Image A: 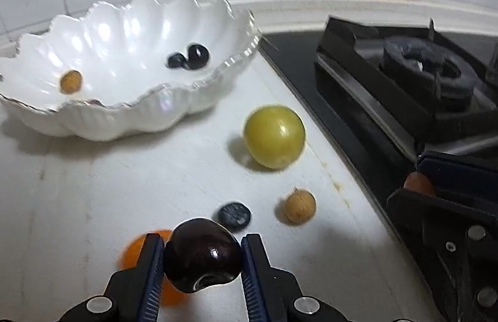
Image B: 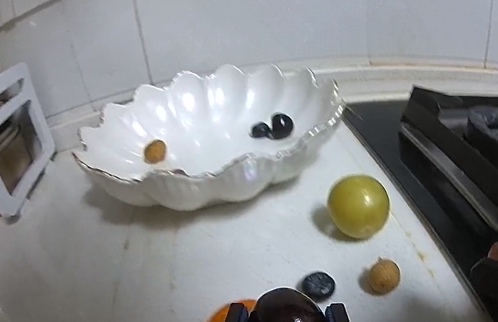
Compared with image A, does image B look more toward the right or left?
Left
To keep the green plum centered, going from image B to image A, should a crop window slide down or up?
Up
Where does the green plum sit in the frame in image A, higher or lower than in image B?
Higher
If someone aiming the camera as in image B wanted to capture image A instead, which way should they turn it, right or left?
Right
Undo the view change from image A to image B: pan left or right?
Right
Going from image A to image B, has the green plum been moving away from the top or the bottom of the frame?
The top
